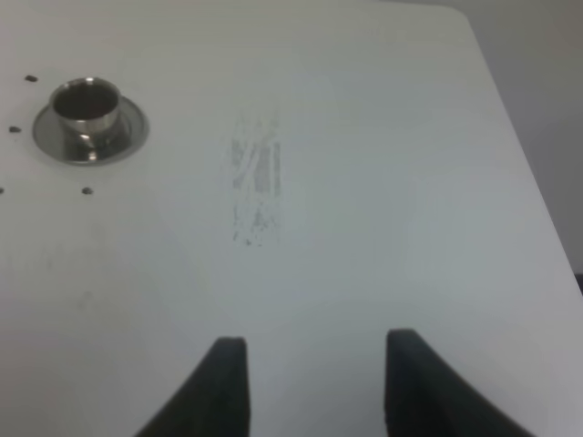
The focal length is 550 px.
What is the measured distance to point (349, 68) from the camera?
0.601 m

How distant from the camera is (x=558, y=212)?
904mm

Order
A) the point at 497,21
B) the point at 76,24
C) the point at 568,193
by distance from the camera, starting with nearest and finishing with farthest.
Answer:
the point at 76,24 < the point at 497,21 < the point at 568,193

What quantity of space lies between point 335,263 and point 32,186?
0.838 ft

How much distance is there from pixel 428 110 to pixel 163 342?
14.05 inches

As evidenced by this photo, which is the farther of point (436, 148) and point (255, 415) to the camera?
point (436, 148)

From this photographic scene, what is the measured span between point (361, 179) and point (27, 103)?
0.317 meters

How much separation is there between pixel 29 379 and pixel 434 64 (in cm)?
50.7

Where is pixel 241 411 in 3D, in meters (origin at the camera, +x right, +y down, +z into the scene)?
(-0.009, 0.037, 0.107)

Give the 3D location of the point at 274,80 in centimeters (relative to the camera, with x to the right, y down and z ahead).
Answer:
(-1.6, -14.8, 57.6)

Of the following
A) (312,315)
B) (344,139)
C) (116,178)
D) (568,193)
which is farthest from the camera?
(568,193)

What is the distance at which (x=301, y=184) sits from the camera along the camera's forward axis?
1.587 ft

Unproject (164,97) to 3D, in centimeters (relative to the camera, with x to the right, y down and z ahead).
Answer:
(-12.3, -12.2, 54.1)

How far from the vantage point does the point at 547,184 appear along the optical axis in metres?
0.875

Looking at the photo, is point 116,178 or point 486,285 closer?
point 486,285

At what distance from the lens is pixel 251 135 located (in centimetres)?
51.9

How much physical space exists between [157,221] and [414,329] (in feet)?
0.709

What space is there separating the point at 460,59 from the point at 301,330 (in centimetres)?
40.1

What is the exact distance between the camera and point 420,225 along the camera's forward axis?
0.465 meters

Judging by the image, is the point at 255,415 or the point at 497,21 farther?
the point at 497,21

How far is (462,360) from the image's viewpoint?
38.7cm

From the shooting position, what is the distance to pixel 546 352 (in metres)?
0.397

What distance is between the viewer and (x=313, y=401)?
35.9 cm
